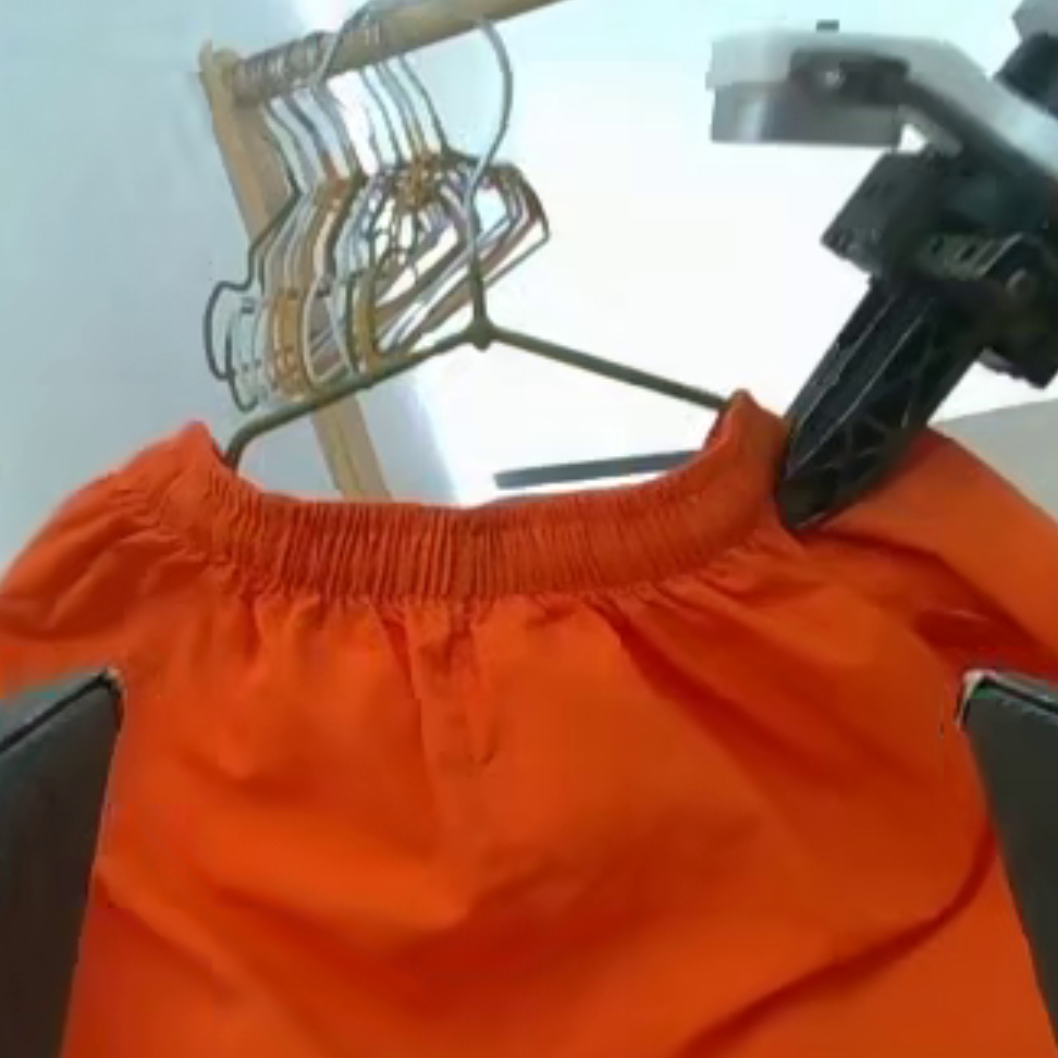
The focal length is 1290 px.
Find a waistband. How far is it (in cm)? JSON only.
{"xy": [657, 530], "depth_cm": 31.9}
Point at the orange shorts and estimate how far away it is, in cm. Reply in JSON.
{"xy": [556, 991], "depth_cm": 29.6}
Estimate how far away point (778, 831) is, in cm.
31.1
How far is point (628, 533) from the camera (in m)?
0.318
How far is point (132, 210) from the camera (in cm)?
97.4
